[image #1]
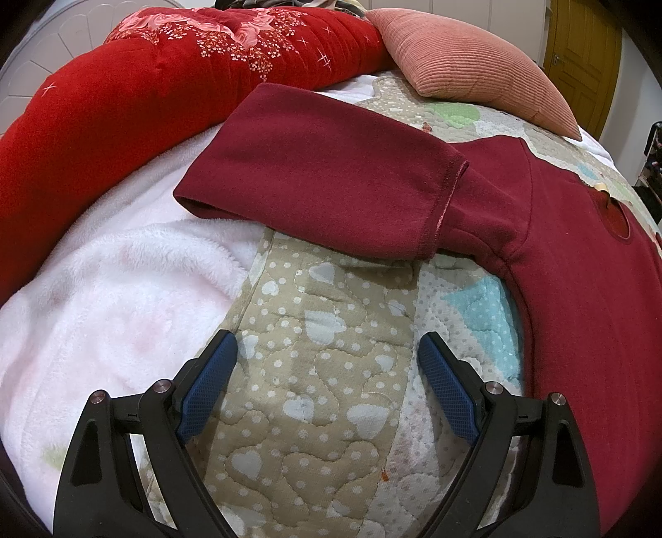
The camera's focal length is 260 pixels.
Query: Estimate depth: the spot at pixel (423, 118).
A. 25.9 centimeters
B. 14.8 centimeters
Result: A. 25.9 centimeters
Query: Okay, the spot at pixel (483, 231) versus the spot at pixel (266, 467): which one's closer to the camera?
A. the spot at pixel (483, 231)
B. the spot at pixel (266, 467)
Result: B. the spot at pixel (266, 467)
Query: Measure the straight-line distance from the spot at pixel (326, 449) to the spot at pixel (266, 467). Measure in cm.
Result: 2.4 centimeters.
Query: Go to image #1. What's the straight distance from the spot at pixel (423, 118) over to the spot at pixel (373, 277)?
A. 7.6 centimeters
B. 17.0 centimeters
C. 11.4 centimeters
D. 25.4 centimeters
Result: D. 25.4 centimeters
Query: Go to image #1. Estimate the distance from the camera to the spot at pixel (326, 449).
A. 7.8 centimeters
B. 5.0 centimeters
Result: A. 7.8 centimeters
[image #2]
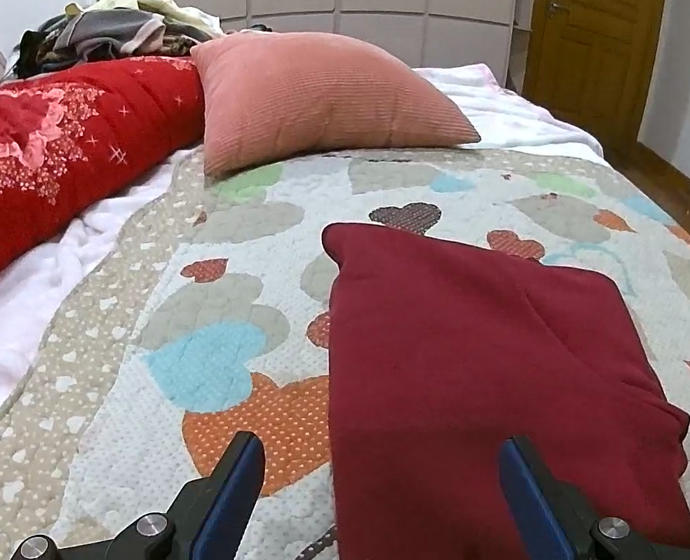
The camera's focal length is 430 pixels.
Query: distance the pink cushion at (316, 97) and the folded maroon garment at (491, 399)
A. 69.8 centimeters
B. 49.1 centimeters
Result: B. 49.1 centimeters
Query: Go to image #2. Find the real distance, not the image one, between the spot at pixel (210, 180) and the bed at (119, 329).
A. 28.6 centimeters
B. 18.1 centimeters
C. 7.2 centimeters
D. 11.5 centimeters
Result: A. 28.6 centimeters
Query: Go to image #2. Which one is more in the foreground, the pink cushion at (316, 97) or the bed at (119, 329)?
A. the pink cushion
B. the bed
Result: B. the bed
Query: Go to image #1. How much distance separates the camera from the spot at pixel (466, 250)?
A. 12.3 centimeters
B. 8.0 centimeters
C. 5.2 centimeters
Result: A. 12.3 centimeters
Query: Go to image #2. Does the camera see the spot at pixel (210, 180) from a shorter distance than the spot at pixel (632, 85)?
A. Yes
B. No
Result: A. Yes
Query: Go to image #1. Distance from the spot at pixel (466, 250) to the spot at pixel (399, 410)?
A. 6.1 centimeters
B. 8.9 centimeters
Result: B. 8.9 centimeters
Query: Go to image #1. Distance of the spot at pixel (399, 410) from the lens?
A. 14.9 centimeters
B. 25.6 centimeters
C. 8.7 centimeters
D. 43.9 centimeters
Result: C. 8.7 centimeters
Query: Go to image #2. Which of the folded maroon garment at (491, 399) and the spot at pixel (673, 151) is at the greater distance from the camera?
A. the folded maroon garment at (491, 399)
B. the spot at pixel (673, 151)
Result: B. the spot at pixel (673, 151)
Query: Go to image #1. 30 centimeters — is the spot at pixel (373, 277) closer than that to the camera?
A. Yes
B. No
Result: A. Yes
